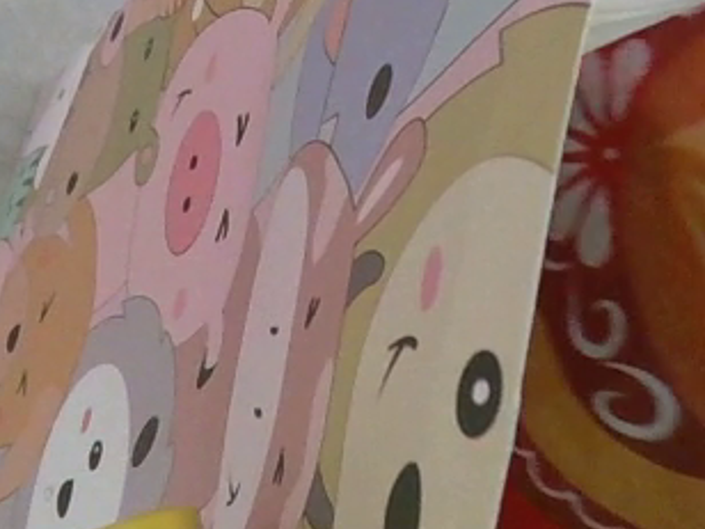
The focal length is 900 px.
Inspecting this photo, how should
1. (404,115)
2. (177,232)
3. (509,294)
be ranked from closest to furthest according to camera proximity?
1. (509,294)
2. (404,115)
3. (177,232)

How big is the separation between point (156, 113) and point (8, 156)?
0.521 ft

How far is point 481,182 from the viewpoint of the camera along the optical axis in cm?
6.4

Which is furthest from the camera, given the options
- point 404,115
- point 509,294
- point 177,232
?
point 177,232

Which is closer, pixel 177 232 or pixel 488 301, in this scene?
pixel 488 301

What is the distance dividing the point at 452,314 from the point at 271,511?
0.032 metres

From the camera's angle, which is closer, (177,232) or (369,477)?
(369,477)

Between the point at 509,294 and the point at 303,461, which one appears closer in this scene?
the point at 509,294

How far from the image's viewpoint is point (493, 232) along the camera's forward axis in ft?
0.202

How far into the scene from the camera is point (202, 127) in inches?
5.42

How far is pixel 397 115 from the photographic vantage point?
0.080m

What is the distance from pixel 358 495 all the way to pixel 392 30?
0.142 feet

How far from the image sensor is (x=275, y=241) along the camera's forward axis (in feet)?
0.331

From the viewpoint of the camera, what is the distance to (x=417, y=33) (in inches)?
3.17

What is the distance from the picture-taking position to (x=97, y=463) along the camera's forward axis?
0.141 m

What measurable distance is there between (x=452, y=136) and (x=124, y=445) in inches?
3.35

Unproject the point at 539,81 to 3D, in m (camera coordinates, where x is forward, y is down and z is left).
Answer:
(0.061, -0.012, -0.013)

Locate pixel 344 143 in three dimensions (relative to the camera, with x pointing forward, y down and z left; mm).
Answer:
(90, -12, 1)

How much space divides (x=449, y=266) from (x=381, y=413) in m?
0.013

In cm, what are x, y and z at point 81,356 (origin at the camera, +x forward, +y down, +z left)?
(16.0, 1.7, 4.9)

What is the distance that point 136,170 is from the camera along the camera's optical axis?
160 millimetres

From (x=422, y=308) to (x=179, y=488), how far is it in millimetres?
58

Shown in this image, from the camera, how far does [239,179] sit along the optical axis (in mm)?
120
